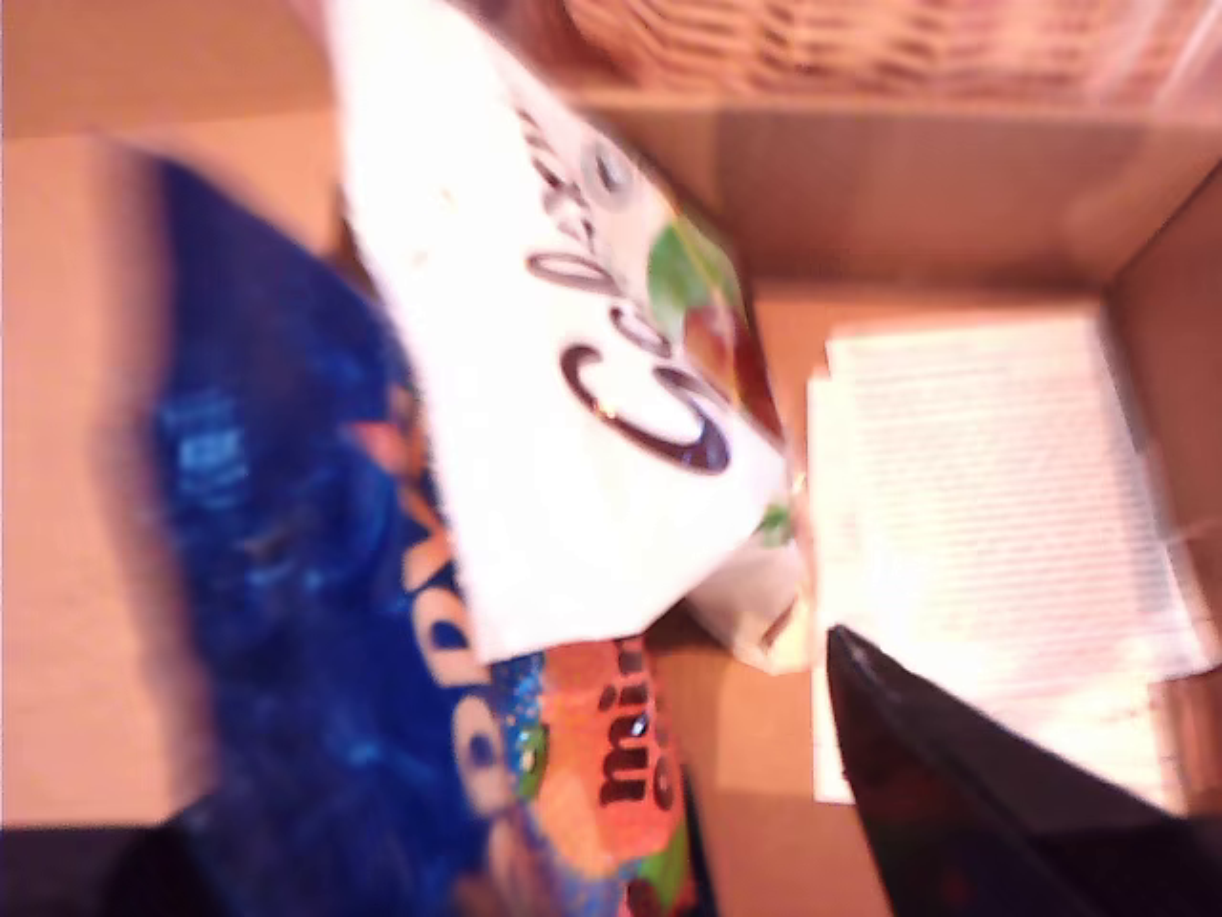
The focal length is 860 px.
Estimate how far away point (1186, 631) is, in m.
0.216
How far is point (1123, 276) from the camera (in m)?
0.245
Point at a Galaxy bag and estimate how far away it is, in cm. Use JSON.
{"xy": [575, 365], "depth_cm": 13.6}
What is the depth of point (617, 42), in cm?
23.6
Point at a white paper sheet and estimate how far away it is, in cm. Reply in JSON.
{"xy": [993, 537], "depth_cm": 22.3}
